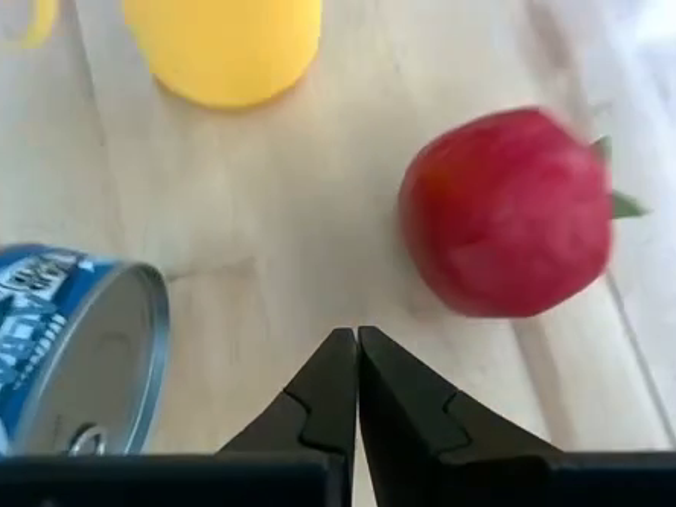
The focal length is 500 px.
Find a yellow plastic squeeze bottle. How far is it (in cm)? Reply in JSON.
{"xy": [224, 47], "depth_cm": 16.0}
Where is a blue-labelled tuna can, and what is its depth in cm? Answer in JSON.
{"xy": [2, 395], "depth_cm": 9.6}
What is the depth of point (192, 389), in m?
0.178
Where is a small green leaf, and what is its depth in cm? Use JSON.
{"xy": [623, 206], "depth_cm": 19.7}
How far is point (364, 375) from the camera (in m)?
0.090
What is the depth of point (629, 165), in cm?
20.3
